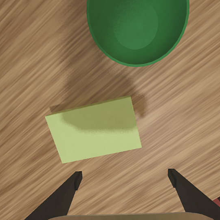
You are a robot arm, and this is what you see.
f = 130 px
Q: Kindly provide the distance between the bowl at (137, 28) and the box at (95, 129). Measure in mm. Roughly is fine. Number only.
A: 158
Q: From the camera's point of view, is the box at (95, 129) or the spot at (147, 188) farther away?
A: spot at (147, 188)
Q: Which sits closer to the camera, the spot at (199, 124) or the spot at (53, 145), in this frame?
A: spot at (199, 124)
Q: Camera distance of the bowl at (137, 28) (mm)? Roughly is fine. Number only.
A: 175
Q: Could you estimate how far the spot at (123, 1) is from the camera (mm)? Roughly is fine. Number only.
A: 170
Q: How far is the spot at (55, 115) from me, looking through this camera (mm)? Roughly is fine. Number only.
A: 193
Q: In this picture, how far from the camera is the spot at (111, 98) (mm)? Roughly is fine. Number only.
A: 205
